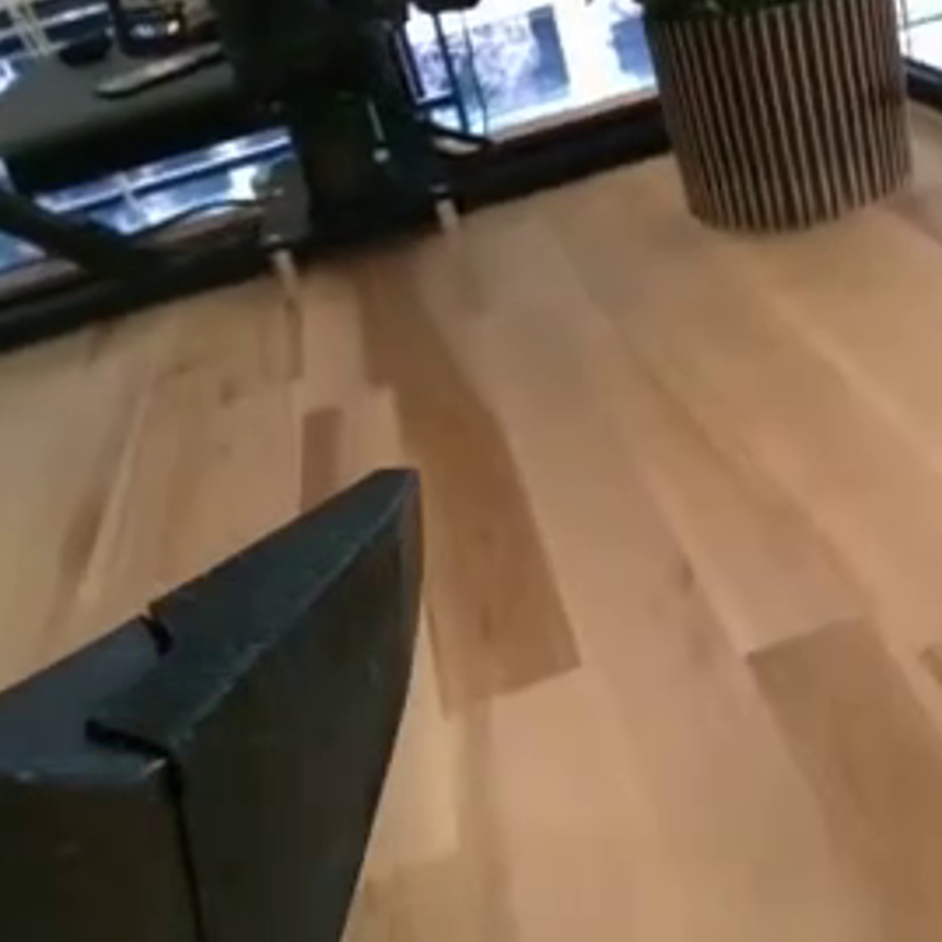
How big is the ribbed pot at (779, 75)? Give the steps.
Real size ~ 12.4 cm
Edge pixels: (669, 137), (901, 85)
Size in the image = sqrt((901 - 669)**2 + (137 - 85)**2) = 238 px
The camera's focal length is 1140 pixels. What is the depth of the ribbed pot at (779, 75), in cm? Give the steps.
Depth = focal length * real size / size in the image = 1140 * 12.4 / 238 = 59.4 cm
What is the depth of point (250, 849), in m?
0.067
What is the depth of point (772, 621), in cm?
34.0
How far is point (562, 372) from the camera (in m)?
0.514
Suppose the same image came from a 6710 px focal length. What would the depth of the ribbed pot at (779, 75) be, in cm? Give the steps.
Depth = focal length * real size / size in the image = 6710 * 12.4 / 238 = 349.6 cm
